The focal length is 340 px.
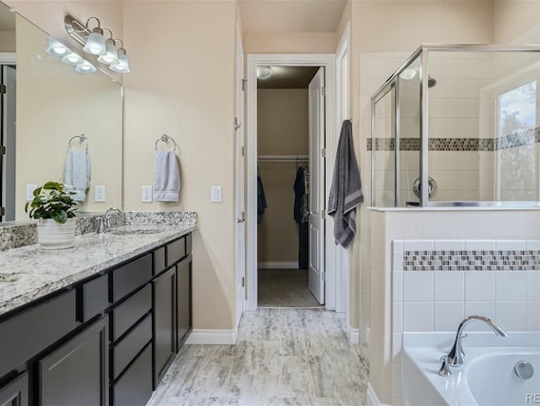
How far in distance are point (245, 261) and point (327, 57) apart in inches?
83.7

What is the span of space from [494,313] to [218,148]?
6.70 feet

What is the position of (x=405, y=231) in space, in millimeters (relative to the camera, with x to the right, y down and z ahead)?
(680, 142, 1683)

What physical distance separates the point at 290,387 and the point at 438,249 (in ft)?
3.90

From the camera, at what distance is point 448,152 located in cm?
267

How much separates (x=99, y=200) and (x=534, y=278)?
262 centimetres

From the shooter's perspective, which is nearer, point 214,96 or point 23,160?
point 23,160

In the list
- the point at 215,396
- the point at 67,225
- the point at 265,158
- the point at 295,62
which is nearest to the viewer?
the point at 67,225

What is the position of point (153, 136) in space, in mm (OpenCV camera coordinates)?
(-896, -512, 2665)

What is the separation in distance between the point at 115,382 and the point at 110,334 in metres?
0.22

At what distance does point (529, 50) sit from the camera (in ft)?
6.20

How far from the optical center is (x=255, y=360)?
2385mm

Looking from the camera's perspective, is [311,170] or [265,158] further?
[265,158]

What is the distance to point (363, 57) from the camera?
263 centimetres

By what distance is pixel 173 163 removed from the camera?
2.57m

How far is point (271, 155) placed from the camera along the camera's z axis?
16.9 ft

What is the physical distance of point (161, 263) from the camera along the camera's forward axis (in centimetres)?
198

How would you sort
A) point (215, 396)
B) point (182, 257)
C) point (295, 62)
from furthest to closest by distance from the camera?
point (295, 62)
point (182, 257)
point (215, 396)

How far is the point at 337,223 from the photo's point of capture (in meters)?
2.72

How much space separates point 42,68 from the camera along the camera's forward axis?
186 centimetres

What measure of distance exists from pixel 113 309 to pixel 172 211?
4.28 feet

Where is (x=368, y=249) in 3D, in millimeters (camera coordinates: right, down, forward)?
(754, 354, 2575)

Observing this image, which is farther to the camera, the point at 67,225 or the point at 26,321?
the point at 67,225
